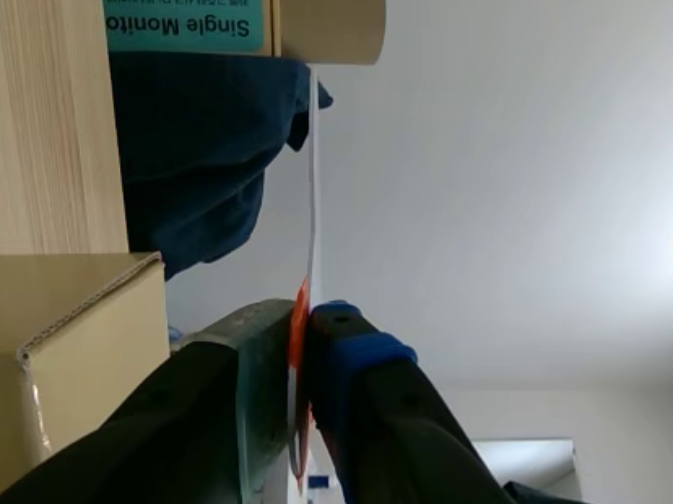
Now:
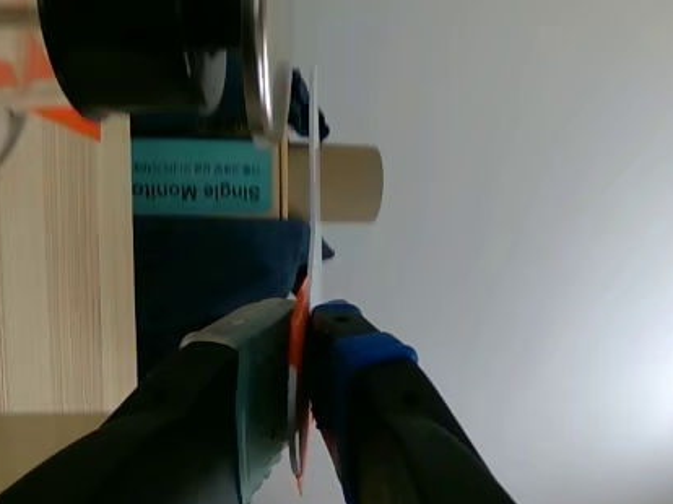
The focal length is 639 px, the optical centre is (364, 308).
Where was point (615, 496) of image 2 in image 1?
[608, 356]
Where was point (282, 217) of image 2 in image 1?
[274, 53]
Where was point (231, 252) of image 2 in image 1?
[220, 95]
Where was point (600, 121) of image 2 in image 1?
out of view
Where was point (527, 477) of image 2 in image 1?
[524, 337]
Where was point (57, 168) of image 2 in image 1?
out of view
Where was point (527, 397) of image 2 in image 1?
[528, 259]
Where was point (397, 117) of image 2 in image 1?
out of view
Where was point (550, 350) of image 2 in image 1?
[554, 211]
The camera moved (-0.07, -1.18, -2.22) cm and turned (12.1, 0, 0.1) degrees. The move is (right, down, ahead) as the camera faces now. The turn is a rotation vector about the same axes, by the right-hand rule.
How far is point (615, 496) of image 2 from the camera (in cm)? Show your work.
Match in image 1: (608, 356)
Lens distortion: small
Corrected for the turn = (608, 356) rotated by (-12.1, 0, -0.1) degrees = (618, 496)
Disparity in x = 618 - 615 = 3 px, too small to triangulate
Depth ≈ 218.9 cm
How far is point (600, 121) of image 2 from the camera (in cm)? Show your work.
Match in image 1: out of view, so can't triangulate
Depth ≈ 109.9 cm
